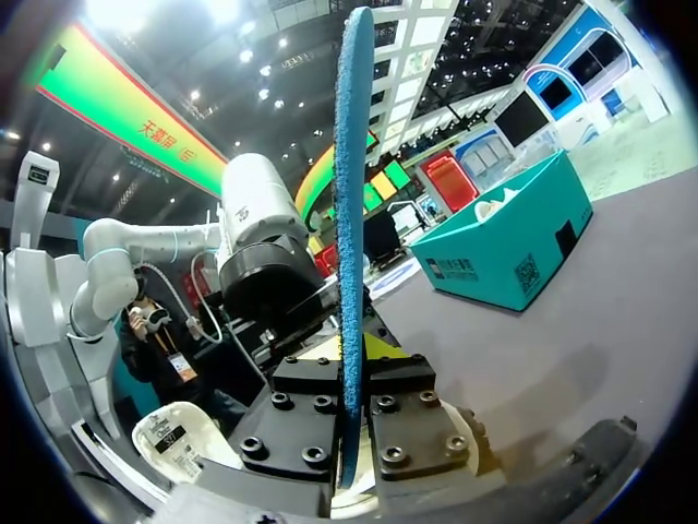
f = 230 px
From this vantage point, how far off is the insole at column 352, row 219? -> around 6.6 cm
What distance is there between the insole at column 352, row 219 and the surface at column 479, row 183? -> around 816.0 cm
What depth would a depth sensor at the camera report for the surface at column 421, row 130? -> around 796.6 cm
